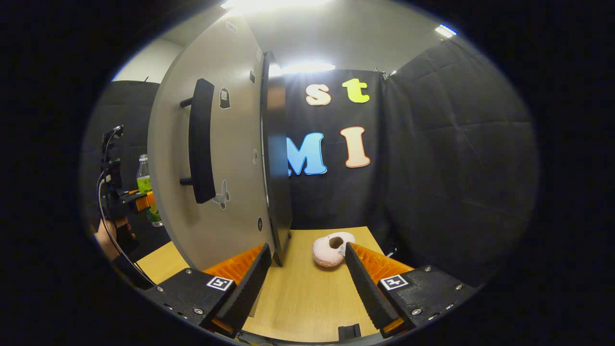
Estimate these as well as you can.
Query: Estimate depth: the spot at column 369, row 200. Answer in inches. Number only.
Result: 34.3
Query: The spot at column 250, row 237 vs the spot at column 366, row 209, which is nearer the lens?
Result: spot at column 250, row 237
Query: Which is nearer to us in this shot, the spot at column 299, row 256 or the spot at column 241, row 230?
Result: spot at column 241, row 230
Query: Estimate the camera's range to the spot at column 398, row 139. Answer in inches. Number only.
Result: 30.7
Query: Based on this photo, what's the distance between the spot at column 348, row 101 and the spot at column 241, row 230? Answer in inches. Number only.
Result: 41.7
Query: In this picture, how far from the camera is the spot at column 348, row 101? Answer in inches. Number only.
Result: 36.6
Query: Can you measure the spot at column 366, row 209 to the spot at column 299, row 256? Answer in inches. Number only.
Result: 20.7
